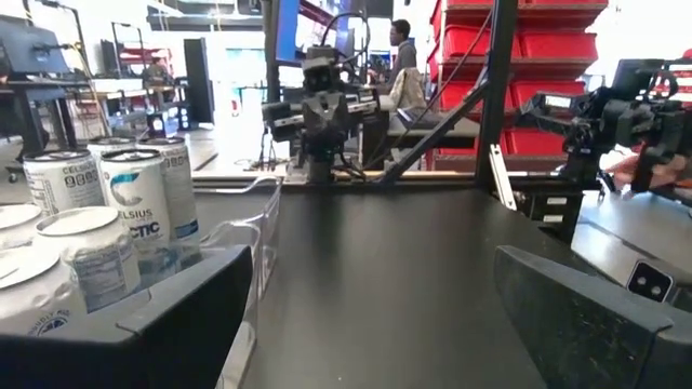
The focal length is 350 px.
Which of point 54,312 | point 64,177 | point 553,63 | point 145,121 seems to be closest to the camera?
point 54,312

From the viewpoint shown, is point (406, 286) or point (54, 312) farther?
point (406, 286)

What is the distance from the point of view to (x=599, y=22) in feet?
8.980

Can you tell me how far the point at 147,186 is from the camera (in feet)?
1.170

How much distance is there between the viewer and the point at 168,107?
14.840 feet

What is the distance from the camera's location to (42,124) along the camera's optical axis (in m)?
3.510

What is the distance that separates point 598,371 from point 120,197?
0.396 meters

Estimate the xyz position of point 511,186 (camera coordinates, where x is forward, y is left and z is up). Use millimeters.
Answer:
(794, -371, 27)

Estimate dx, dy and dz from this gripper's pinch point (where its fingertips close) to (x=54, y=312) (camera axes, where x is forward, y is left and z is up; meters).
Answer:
(0.098, 0.187, -0.050)

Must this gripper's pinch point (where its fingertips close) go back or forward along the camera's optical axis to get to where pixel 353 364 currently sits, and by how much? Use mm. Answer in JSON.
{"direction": "forward", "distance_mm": 191}

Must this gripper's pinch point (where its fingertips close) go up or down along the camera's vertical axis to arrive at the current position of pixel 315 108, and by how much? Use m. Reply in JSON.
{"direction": "up", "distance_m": 0.157}

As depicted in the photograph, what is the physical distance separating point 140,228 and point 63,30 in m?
4.614

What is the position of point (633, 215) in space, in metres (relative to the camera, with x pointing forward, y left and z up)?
(3.014, -2.470, -0.151)

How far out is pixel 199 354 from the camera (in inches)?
2.95

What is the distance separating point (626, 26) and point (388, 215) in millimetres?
3650

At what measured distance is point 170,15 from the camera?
433.7cm

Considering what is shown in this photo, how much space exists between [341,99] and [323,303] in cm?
31.9

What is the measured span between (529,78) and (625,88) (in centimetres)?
219.8

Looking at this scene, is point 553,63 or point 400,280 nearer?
point 400,280

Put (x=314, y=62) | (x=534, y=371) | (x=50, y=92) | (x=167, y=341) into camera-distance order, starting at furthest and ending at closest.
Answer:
(x=50, y=92) > (x=314, y=62) > (x=534, y=371) > (x=167, y=341)

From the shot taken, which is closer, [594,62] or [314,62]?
[314,62]

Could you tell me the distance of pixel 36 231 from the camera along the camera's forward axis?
0.858 ft

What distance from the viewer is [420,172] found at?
0.857 meters

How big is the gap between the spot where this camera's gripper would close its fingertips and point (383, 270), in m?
0.346

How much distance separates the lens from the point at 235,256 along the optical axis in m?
0.093

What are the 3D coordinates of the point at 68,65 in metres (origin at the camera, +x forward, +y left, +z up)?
(3.654, 2.956, 1.402)

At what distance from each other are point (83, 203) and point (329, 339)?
27.8 cm
